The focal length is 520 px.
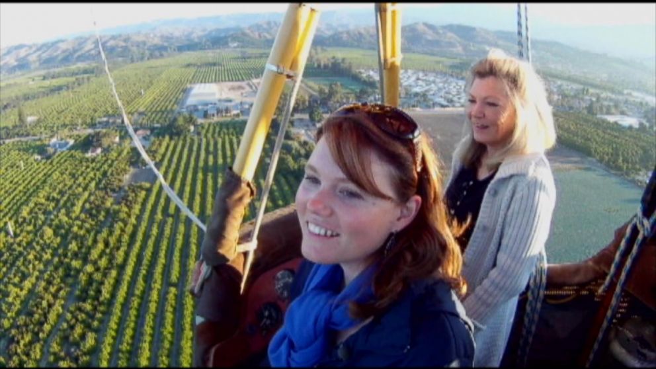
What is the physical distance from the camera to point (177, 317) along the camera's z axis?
680 centimetres

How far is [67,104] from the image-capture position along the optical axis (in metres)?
11.5

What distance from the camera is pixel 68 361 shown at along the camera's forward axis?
2229mm

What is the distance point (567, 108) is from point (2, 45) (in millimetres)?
4151

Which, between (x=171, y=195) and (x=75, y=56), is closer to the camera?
(x=171, y=195)

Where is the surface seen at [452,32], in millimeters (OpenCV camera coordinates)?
(1919, -2336, 8078)

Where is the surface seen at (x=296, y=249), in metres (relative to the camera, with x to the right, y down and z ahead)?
(-0.07, 0.14, 1.11)

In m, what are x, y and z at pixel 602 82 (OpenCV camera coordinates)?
(2.25, -0.84, 4.31)

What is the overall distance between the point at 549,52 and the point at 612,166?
2.22 metres

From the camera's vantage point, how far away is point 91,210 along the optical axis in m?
9.96

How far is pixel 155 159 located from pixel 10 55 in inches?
251

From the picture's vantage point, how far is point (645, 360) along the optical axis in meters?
0.85

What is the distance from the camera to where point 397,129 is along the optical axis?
2.14 feet

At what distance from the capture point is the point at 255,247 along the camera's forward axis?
1.02m

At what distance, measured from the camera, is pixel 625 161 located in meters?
2.91

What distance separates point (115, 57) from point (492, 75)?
394 inches

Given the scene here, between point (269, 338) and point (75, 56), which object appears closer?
point (269, 338)

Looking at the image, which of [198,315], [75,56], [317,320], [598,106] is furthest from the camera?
[75,56]

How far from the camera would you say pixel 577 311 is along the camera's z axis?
3.27ft

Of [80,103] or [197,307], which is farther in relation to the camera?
[80,103]

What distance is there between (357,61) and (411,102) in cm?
425

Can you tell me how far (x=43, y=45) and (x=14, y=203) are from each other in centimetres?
368

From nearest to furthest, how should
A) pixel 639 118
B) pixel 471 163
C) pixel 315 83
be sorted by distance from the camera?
pixel 471 163
pixel 639 118
pixel 315 83
